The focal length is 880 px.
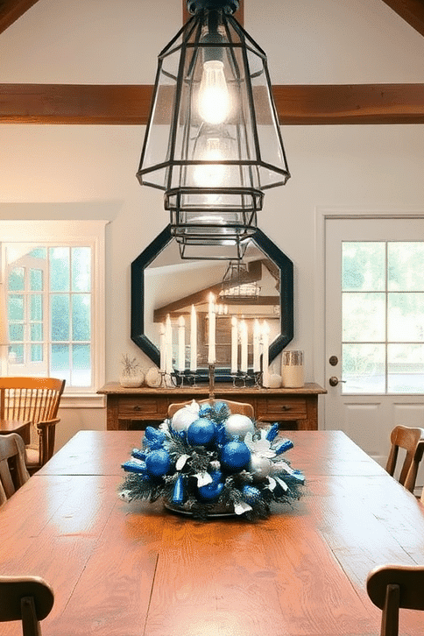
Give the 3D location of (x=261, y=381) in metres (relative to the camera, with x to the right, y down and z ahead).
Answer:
(0.34, 0.43, 5.96)

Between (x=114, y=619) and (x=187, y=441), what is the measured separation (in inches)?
34.5

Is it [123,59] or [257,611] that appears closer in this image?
[257,611]

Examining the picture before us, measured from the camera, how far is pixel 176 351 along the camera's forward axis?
6333 mm

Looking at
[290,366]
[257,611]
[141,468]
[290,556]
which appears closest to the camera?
[257,611]

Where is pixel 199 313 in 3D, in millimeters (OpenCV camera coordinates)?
(-94, -33, 6397)

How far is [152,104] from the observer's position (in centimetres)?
230

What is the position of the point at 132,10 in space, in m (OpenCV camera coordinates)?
(-0.57, -2.18, 6.28)

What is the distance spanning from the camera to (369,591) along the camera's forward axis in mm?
1449

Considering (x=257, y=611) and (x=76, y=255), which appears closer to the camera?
(x=257, y=611)

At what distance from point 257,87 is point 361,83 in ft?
13.6

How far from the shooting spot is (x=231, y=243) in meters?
2.60

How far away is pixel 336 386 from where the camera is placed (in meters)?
6.39

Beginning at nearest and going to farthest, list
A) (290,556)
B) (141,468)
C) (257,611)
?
(257,611)
(290,556)
(141,468)

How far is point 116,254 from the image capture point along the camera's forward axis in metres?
6.42

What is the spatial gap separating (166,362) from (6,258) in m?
1.48

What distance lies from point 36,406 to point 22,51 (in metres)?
2.55

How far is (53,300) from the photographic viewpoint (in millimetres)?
6465

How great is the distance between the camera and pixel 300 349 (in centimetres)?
640

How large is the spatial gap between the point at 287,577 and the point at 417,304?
473cm

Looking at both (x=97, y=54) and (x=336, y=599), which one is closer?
(x=336, y=599)

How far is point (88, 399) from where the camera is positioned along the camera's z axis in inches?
253

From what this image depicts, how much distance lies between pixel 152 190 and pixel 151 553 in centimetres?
455
